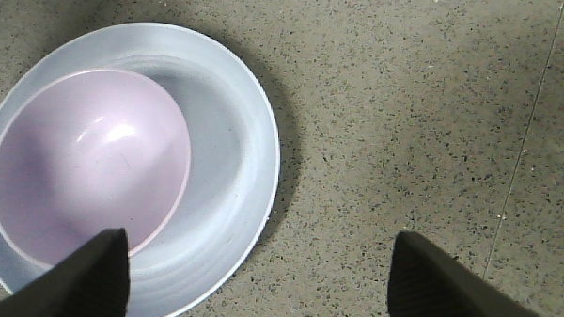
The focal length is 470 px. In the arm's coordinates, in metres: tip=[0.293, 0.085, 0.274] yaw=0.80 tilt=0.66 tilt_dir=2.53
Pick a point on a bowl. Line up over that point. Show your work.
Bowl: at (90, 158)
Where the gripper would land: (297, 273)
Offset right in the picture ≈ -0.154 m
Offset up in the picture ≈ 0.081 m
Picture right, in the arm's axes = (cos(yaw), sin(yaw)) = (cos(0.80), sin(0.80)) = (0.697, 0.717)
Picture up, in the arm's axes = (-sin(yaw), cos(yaw)) = (-0.717, 0.697)
Move = offset right × picture right + offset up × picture up = -0.154 × (0.697, 0.717) + 0.081 × (-0.717, 0.697) = (-0.165, -0.054) m
New position = tip + move = (0.293, 0.085) + (-0.165, -0.054) = (0.128, 0.031) m
Length of the move = √((-0.165)² + (-0.054)²) = 0.174 m
Lined up to begin with (within 0.02 m)? 0.174 ≥ 0.02, so no
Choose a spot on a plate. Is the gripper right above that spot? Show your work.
Plate: at (213, 229)
Where the gripper would land: (297, 273)
Offset right in the picture ≈ -0.058 m
Offset up in the picture ≈ 0.030 m
Picture right, in the arm's axes = (cos(yaw), sin(yaw)) = (cos(0.80), sin(0.80)) = (0.697, 0.717)
Picture up, in the arm's axes = (-sin(yaw), cos(yaw)) = (-0.717, 0.697)
Move = offset right × picture right + offset up × picture up = -0.058 × (0.697, 0.717) + 0.030 × (-0.717, 0.697) = (-0.062, -0.021) m
New position = tip + move = (0.293, 0.085) + (-0.062, -0.021) = (0.231, 0.064) m
Length of the move = √((-0.062)² + (-0.021)²) = 0.065 m
Lined up (within 0.02 m)? 0.065 ≥ 0.02, so no
